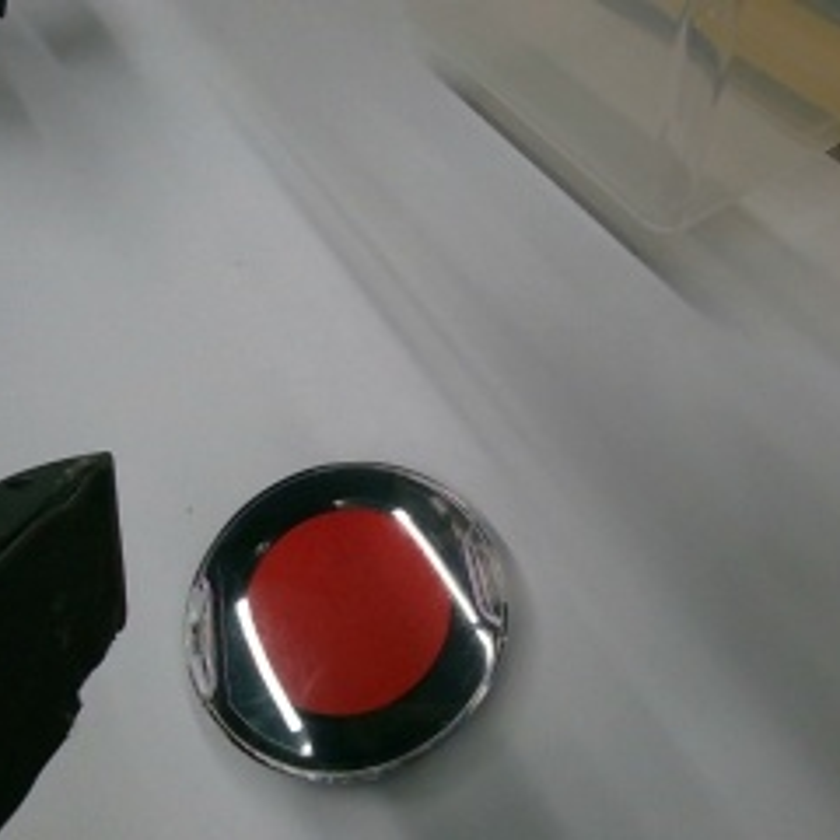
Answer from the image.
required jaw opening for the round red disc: 3.5 centimeters
